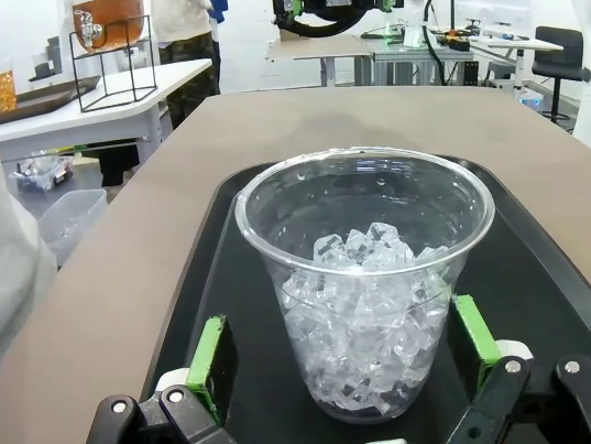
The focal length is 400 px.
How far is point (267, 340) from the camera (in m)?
0.219
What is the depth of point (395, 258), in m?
0.179
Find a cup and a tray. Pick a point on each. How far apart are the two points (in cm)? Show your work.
Cup: pixel (363, 234), depth ≈ 18.6 cm
Tray: pixel (539, 303), depth ≈ 23.7 cm
Offset across the image ≈ 13.3 cm
Depth offset = 23.7 - 18.6 = 5.1 cm
Distance = √(offset across the image² + depth offset²) = √(13.3² + 5.1²) = 14.2 cm
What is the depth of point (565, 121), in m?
3.115
